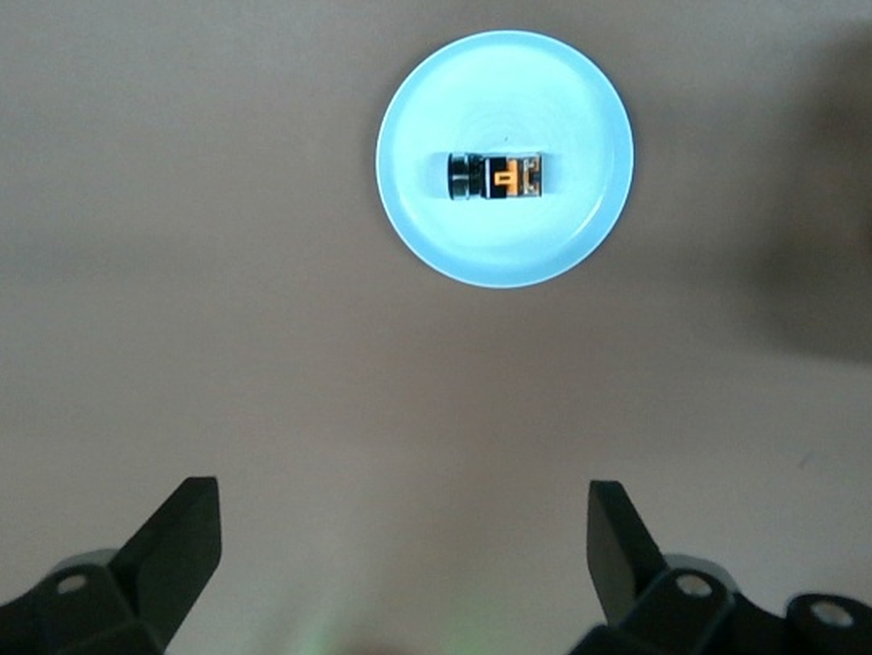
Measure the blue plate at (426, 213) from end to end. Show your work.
Real size ≈ 18.7 cm
Endpoints: (376, 159), (634, 159)
Size in the image = 634 - 376 = 258 px
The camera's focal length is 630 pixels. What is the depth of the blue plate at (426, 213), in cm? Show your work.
Depth = focal length * real size / size in the image = 630 * 18.7 / 258 = 45.7 cm
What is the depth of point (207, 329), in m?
0.530
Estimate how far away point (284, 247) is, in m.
0.502
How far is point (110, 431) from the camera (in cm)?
56.8
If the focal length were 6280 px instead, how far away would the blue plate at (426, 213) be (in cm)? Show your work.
Depth = focal length * real size / size in the image = 6280 * 18.7 / 258 = 455.2 cm
